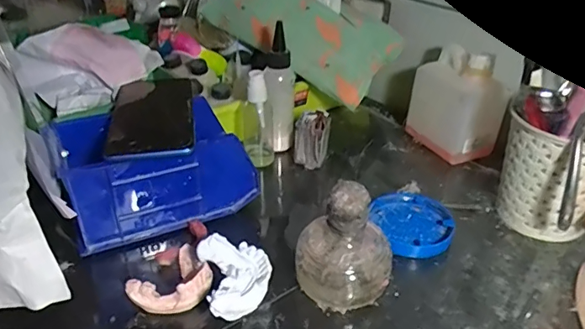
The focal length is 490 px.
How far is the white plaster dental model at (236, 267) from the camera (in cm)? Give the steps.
Edge pixels: (225, 237), (226, 320)
Real span ≈ 6.6 cm
Apparent span = √((226 - 225)² + (320 - 237)²) = 83 px
Distance from the camera = focal length × real span / apparent span = 490 × 6.6 / 83 = 39.0 cm
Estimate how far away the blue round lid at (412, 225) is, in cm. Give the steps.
Edge pixels: (369, 219), (454, 219)
Real span ≈ 8.2 cm
Apparent span = 454 - 369 = 85 px
Distance from the camera = focal length × real span / apparent span = 490 × 8.2 / 85 = 47.3 cm
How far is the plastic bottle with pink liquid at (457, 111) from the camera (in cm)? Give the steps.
Edge pixels: (482, 53), (451, 164)
Real span ≈ 13.7 cm
Apparent span = √((482 - 451)² + (164 - 53)²) = 115 px
Distance from the camera = focal length × real span / apparent span = 490 × 13.7 / 115 = 58.4 cm
